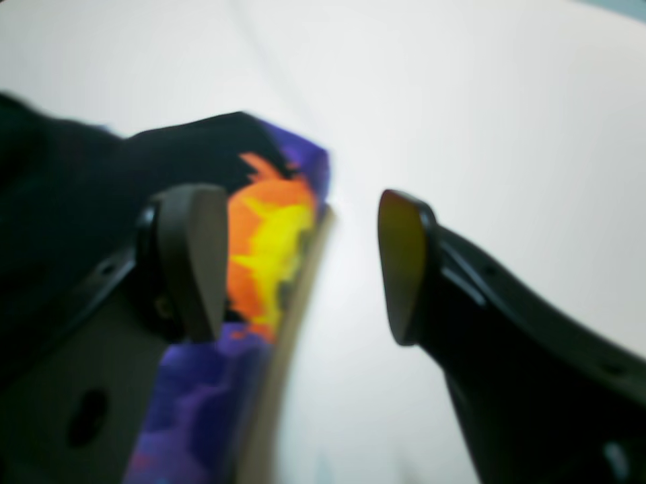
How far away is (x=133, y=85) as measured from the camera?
0.322 m

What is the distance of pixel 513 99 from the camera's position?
0.303 meters

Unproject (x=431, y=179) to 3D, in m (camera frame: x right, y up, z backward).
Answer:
(0.073, 0.043, -0.257)

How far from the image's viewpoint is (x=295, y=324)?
0.202m

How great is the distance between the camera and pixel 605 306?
20.5 cm

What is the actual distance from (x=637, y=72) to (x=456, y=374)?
38.0cm

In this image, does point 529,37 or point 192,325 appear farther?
point 529,37

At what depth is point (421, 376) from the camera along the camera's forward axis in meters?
0.185

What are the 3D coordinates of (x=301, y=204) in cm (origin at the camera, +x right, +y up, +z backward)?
(-1.1, 1.9, -18.9)

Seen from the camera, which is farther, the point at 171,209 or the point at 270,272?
the point at 270,272

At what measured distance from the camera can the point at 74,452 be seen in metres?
0.058

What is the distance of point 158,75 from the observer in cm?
32.9

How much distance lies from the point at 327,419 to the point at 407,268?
11.9 centimetres

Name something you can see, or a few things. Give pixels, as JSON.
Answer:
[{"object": "large black short-sleeved cloth T-shirt", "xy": [73, 195]}]

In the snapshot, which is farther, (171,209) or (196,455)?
(196,455)

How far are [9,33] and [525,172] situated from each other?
0.527 m

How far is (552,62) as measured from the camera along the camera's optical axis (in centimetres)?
33.1

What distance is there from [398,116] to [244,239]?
0.188 meters
